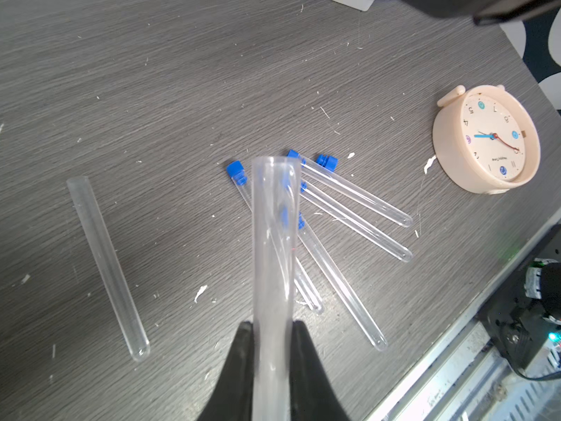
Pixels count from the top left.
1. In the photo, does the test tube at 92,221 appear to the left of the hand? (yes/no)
Yes
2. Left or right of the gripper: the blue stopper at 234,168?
Left
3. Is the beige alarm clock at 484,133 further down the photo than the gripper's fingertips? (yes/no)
No
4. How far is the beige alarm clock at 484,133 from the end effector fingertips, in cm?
35.4 centimetres
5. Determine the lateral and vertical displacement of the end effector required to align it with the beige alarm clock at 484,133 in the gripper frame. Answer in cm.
Right: 26.8 centimetres / up: 3.0 centimetres
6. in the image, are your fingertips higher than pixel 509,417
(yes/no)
Yes
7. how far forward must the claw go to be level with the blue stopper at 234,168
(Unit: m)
0.151 metres
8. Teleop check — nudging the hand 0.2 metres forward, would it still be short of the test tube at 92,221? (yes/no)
No
